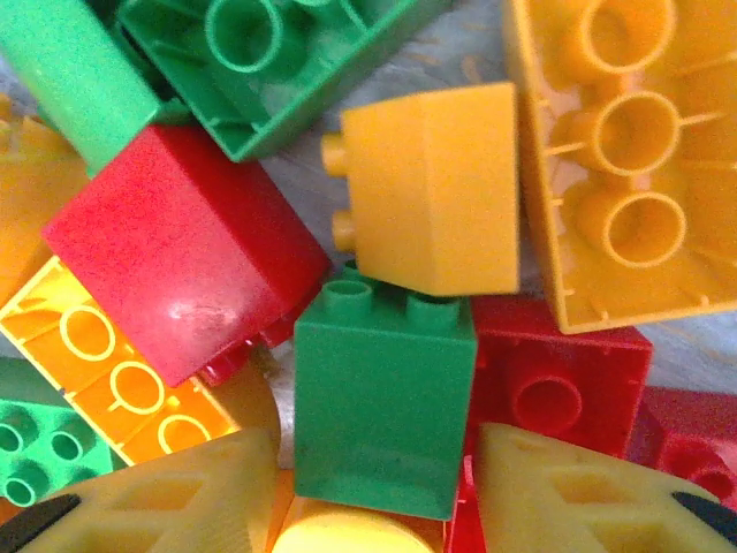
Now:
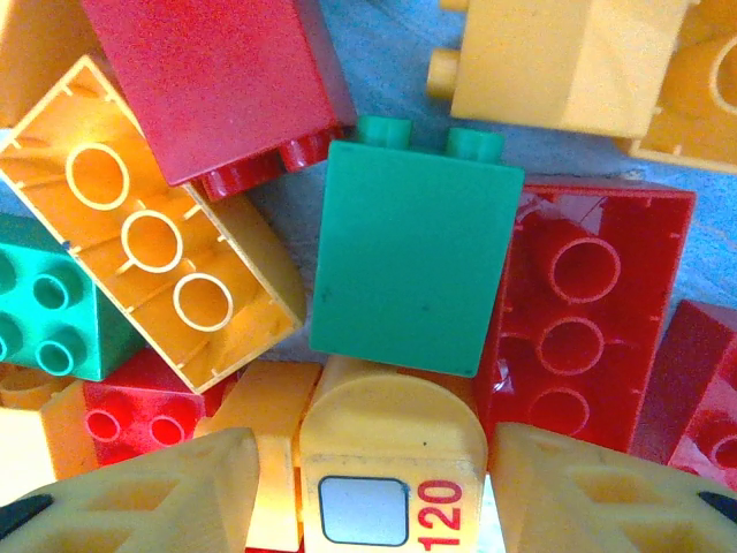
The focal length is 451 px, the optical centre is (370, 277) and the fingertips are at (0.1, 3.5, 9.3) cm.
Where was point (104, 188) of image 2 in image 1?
[93, 342]
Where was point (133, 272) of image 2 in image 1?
[120, 411]
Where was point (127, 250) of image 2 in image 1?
[115, 393]
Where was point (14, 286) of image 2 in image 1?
[36, 439]
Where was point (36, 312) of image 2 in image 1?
[57, 462]
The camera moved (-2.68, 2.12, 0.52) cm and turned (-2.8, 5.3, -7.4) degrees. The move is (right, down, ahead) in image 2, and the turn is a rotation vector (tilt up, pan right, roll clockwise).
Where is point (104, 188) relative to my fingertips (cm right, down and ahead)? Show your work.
In image 1: (93, 342)
Lens distortion: small
Without the rotation = (93, 342) rotated by (2.8, -5.3, 7.4) degrees = (28, 282)
Disparity in y = 282 - 188 = 94 px
Pixels from centre = 282 - 277 = 5 px
Depth = (focal length * move down - pixels from centre * move ahead) / disparity = (451 * 2.12 - 5 * 0.52) / 94 = (956.12 - 2.6) / 94 = 953.52 / 94 = 10.1 cm
Right of the camera = (x - centre x) * depth / focal length = (104 - 370) * 10.1 / 451 = -6.0 cm
Down from the camera = (y - centre y) * depth / focal length = (188 - 277) * 10.1 / 451 = -2.0 cm
From the fingertips = (right, down, depth) - fingertips = (-6.0, -2.0, 10.1) - (0.1, 3.5, 9.3) = (-6.1, -5.5, 0.8) cm
Between the fingers? no
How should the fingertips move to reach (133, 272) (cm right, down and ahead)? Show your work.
In image 1: (120, 411)
Lens distortion: small
Without the rotation = (120, 411) rotated by (2.8, -5.3, 7.4) degrees = (51, 357)
Disparity in y = 357 - 272 = 85 px
Pixels from centre = 357 - 277 = 80 px
Depth = (focal length * move down - pixels from centre * move ahead) / disparity = (451 * 2.12 - 80 * 0.52) / 85 = (956.12 - 41.6) / 85 = 914.52 / 85 = 10.8 cm
Right of the camera = (x - centre x) * depth / focal length = (133 - 370) * 10.8 / 451 = -5.7 cm
Down from the camera = (y - centre y) * depth / focal length = (272 - 277) * 10.8 / 451 = -0.1 cm
From the fingertips = (right, down, depth) - fingertips = (-5.7, -0.1, 10.8) - (0.1, 3.5, 9.3) = (-5.8, -3.6, 1.5) cm
Between the fingers? no
